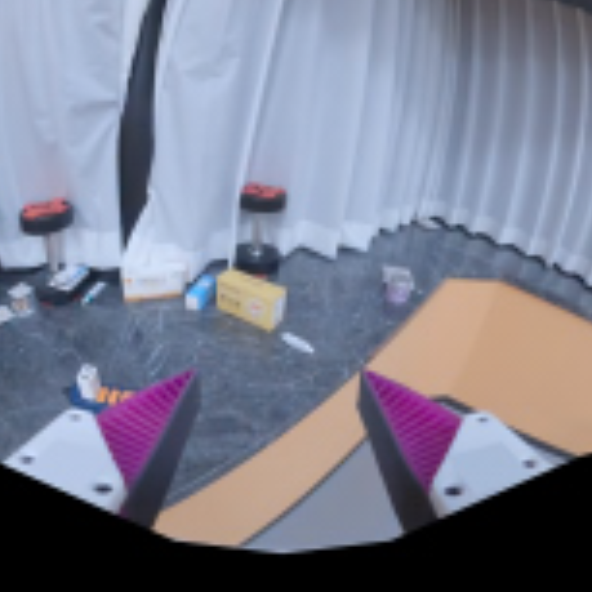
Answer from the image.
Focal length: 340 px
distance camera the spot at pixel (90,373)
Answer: 52.8 cm.
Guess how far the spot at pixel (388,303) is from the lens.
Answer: 104.9 cm.
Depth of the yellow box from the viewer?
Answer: 84.7 cm.
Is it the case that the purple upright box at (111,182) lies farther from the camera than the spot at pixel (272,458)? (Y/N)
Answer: Not in frame.
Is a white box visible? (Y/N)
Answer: Y.
